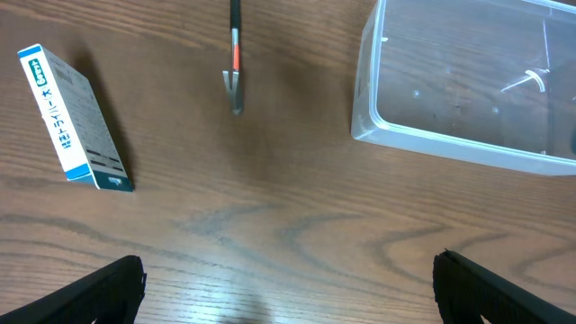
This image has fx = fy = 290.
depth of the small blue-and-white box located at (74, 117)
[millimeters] 270 mm
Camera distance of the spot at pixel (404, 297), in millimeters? 345 mm
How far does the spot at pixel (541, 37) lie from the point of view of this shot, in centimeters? 39.9 cm
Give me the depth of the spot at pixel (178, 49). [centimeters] 36.0 cm
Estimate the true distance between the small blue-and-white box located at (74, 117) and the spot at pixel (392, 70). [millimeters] 372 mm
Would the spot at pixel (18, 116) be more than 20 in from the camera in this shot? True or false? false
